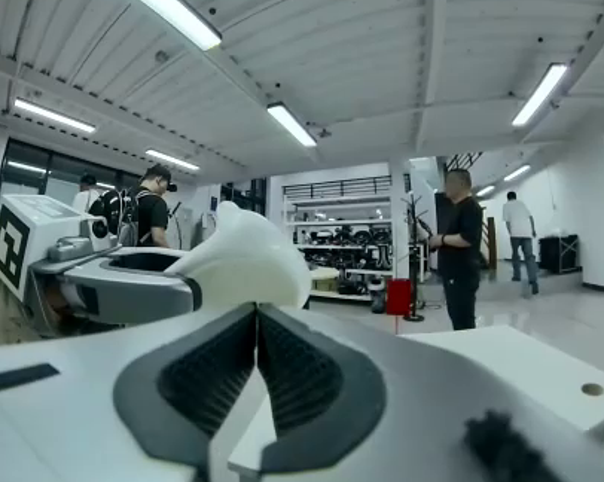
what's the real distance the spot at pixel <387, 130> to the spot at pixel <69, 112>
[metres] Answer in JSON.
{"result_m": 5.28}
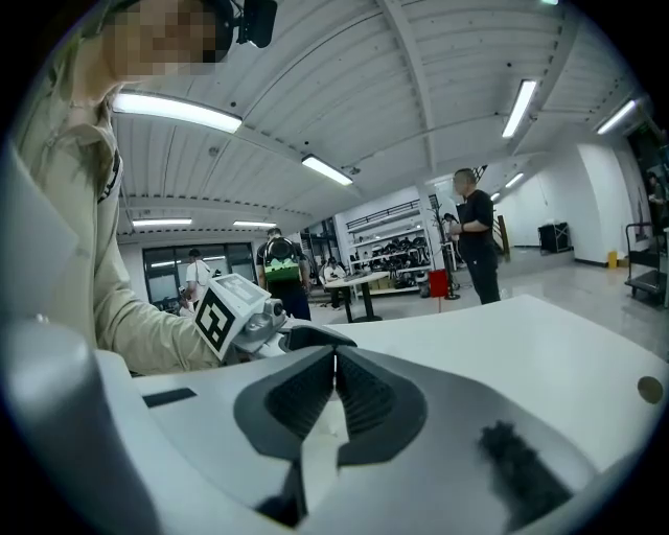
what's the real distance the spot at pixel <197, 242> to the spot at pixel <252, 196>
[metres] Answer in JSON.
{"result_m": 2.49}
